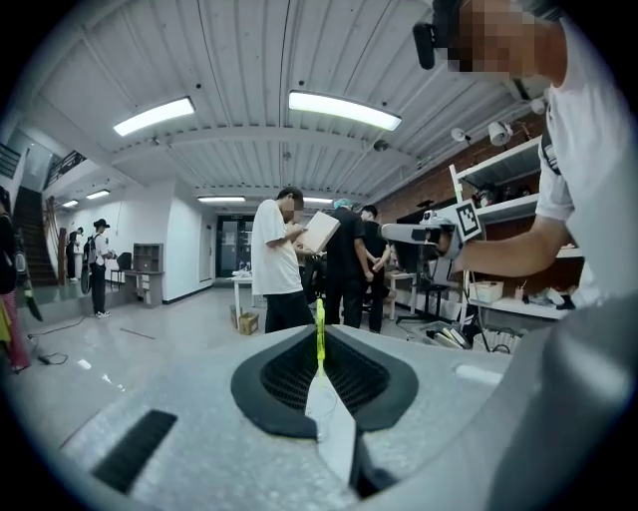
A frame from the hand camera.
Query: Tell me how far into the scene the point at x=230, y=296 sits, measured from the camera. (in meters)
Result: Around 3.48 meters.
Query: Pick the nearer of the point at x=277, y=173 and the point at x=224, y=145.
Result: The point at x=224, y=145.
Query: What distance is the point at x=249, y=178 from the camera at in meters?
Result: Around 3.10 meters.
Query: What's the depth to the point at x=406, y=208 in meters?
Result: Around 2.78 meters.
